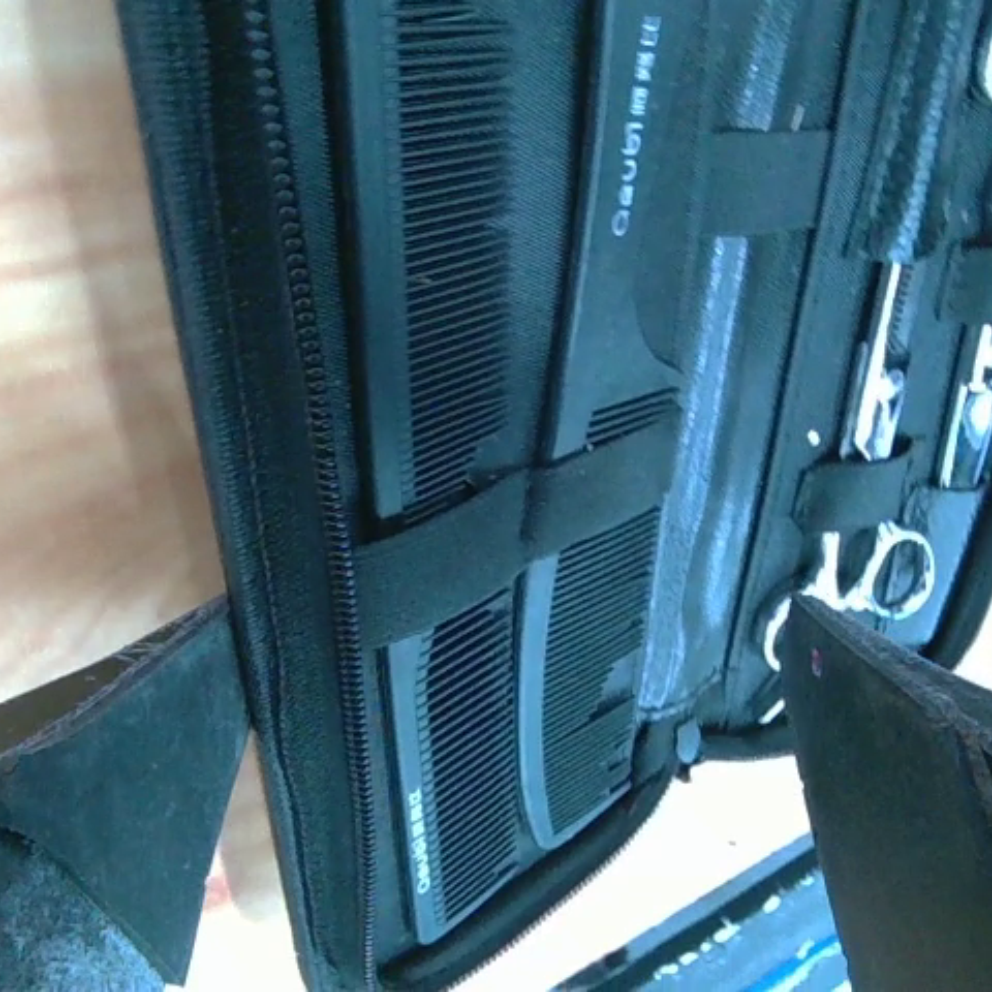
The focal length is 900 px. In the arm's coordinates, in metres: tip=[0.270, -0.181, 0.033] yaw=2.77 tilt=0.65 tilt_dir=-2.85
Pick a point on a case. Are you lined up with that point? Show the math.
Case: at (575, 236)
Where the gripper would land, going straight down: (501, 590)
Gap right in the image: about 0.014 m
Gap up in the image: about 0.058 m
Image right, in the arm's axes = (cos(yaw), sin(yaw)) = (cos(2.77), sin(2.77)) = (-0.932, 0.363)
Image up, in the arm's axes = (-sin(yaw), cos(yaw)) = (-0.363, -0.932)
Move = gap right * image right + gap up * image up = 0.014 * (-0.932, 0.363) + 0.058 * (-0.363, -0.932) = (-0.034, -0.049) m
New position = tip + move = (0.270, -0.181) + (-0.034, -0.049) = (0.236, -0.230) m
Distance to move = sqrt((-0.034)^2 + (-0.049)^2) = 0.060 m
Lined up (within 0.02 m)? 0.060 >= 0.02, so no
